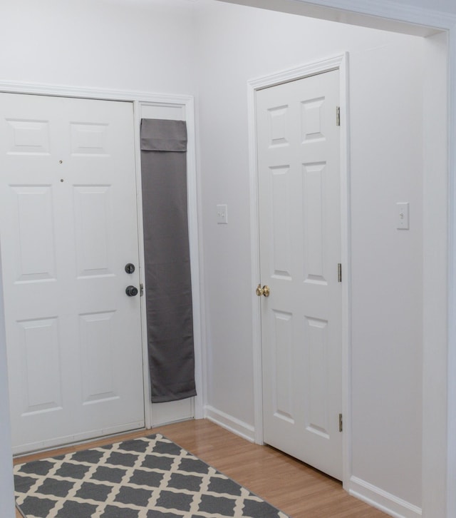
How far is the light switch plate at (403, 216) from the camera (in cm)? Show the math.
Opposite edges: (402, 202), (402, 230)
Actual size ≈ 11.9 cm
Size in the image = 230 − 202 = 28 px
Focal length ≈ 650 px
Depth = focal length × actual size ÷ size in the image = 650 × 11.9 ÷ 28 = 276.2 cm
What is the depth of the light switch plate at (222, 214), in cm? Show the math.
Opposite edges: (222, 204), (222, 224)
Actual size ≈ 12.4 cm
Size in the image = 224 − 204 = 20 px
Depth = focal length × actual size ÷ size in the image = 650 × 12.4 ÷ 20 = 403.0 cm
